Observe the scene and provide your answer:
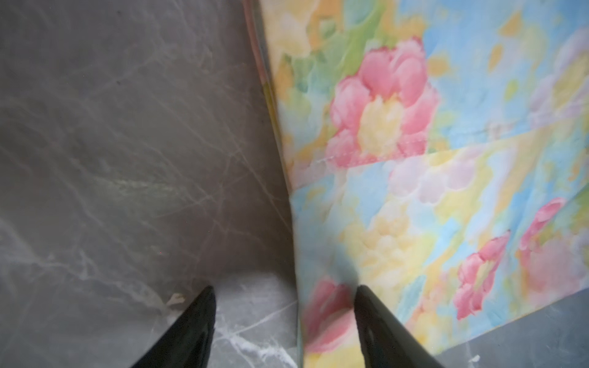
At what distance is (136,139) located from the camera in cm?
7.7

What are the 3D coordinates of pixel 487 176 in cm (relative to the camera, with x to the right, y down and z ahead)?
(9.2, -0.2, 9.4)

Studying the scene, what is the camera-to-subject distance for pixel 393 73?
7.0cm

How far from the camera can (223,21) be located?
7.5cm

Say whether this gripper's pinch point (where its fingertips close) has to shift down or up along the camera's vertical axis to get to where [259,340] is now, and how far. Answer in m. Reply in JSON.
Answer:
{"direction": "down", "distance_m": 0.031}

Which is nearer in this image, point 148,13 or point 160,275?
point 148,13

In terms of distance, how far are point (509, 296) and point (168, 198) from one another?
20.6 cm

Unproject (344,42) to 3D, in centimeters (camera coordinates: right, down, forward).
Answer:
(1.8, -4.1, 6.5)

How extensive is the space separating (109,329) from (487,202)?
0.599 ft

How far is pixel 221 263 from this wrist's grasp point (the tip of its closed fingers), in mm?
33

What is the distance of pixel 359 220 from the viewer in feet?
0.30

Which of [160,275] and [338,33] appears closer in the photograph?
[338,33]

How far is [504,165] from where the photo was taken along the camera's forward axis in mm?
94

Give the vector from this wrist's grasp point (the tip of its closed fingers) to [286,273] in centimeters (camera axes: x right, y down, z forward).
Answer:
(0.1, -0.5, 1.3)

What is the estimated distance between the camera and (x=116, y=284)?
0.284ft

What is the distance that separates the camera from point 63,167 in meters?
0.07

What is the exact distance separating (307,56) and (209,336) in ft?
0.35

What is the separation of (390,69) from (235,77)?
0.184 ft

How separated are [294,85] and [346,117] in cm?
2.1

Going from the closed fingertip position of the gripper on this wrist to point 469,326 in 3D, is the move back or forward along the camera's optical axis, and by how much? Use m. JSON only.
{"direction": "forward", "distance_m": 0.036}

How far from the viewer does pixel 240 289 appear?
0.336 feet

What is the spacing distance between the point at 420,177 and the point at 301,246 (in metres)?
0.06

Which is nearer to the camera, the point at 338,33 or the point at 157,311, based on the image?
the point at 338,33

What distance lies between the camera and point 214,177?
0.09 meters

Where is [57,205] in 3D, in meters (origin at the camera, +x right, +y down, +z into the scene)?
(-0.084, 0.009, 0.075)
